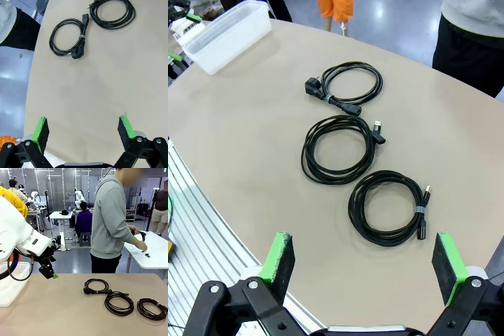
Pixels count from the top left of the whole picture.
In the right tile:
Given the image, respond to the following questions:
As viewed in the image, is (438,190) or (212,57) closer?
(438,190)

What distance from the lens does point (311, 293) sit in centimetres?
40.3

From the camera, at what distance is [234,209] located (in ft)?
1.690

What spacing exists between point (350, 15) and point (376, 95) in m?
1.650

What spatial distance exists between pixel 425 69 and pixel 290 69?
0.379 metres

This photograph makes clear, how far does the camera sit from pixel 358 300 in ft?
1.248

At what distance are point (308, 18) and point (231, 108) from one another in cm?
239.7

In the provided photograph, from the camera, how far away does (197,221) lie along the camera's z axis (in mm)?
706

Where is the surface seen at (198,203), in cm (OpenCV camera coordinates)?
(-45.0, 11.1, 73.7)

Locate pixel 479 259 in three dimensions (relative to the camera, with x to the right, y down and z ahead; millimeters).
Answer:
(242, 156, 363)

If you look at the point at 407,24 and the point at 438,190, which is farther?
the point at 407,24

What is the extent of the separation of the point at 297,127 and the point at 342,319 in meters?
0.418

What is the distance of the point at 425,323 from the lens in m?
0.337

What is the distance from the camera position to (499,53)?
61.4 cm

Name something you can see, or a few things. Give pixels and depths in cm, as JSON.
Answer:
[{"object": "plug coil", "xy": [378, 82], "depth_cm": 57.7}]

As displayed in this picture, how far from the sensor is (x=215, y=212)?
70.5cm

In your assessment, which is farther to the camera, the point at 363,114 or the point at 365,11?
the point at 365,11

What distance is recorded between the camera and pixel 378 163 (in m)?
0.491
